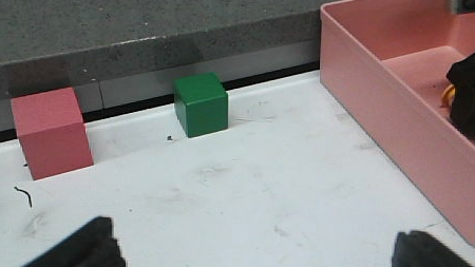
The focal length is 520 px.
The span of the green cube located at <201, 98> from edge to edge is 6.0 cm.
A straight line from the pink bin located at <391, 43> to the red cube located at <49, 117> would be 43.4 cm long.
